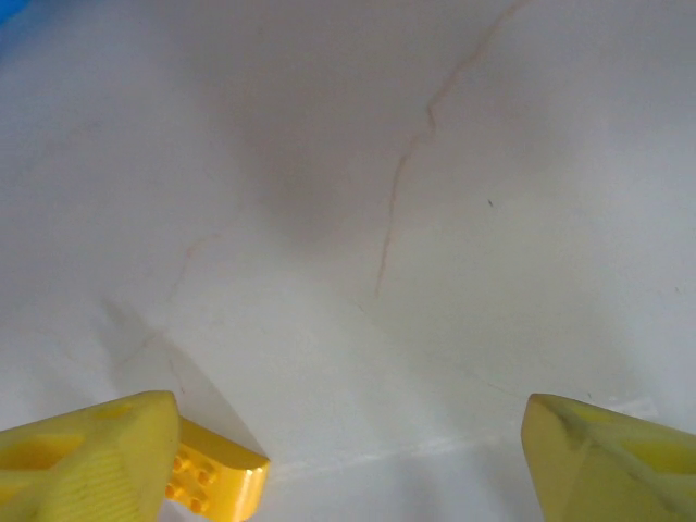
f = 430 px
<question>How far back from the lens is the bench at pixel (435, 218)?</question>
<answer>0.189 m</answer>
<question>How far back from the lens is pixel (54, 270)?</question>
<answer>0.252 m</answer>
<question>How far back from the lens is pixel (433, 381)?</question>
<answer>0.194 m</answer>
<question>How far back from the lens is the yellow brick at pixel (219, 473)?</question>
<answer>0.209 m</answer>
